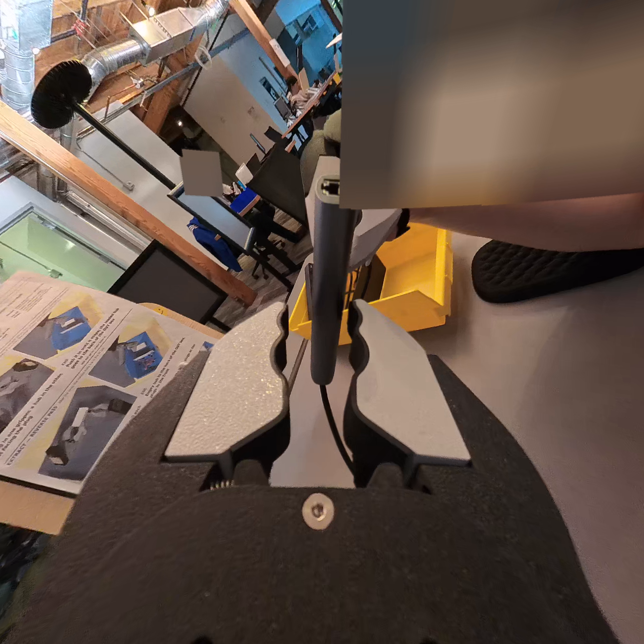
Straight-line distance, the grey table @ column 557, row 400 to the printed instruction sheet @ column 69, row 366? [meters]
0.648 meters

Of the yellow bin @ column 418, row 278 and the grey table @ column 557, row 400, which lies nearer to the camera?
the grey table

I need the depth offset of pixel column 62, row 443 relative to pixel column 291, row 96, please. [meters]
-3.677 meters

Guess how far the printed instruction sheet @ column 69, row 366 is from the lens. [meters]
0.419 meters

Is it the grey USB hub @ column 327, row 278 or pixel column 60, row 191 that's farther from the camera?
pixel column 60, row 191

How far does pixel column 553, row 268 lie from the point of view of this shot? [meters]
0.337 meters

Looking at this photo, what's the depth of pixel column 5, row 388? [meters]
0.388 meters

